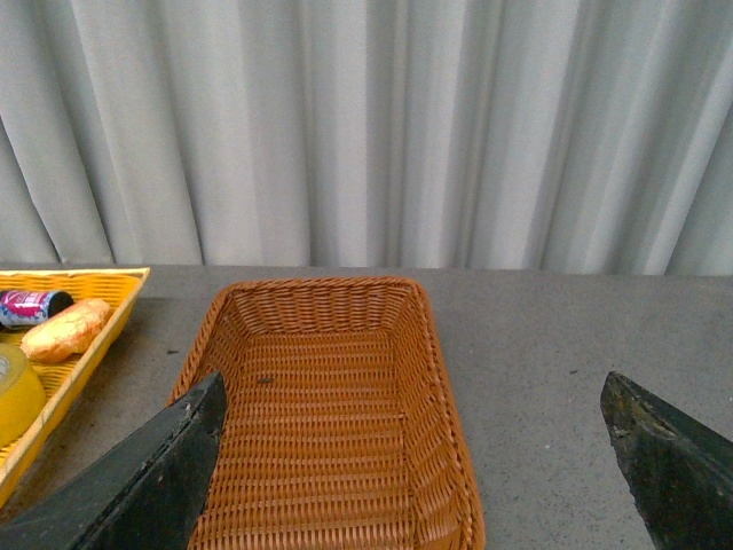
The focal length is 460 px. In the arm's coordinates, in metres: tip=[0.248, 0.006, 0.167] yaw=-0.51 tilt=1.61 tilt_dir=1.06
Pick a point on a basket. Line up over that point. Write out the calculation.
Basket: at (438, 378)
Where the gripper would land: below the picture
Offset right in the picture ≈ 0.051 m
Offset up in the picture ≈ 0.239 m
Picture right, in the arm's axes = (cos(yaw), sin(yaw)) = (cos(-0.51), sin(-0.51)) = (0.873, -0.488)
Picture up, in the arm's axes = (-sin(yaw), cos(yaw)) = (0.488, 0.873)
Move = offset right × picture right + offset up × picture up = 0.051 × (0.873, -0.488) + 0.239 × (0.488, 0.873) = (0.161, 0.184) m
New position = tip + move = (0.248, 0.006) + (0.161, 0.184) = (0.409, 0.190) m
Length of the move = √(0.161² + 0.184²) = 0.244 m
Lined up before the move (within 0.02 m)? 0.244 ≥ 0.02, so no
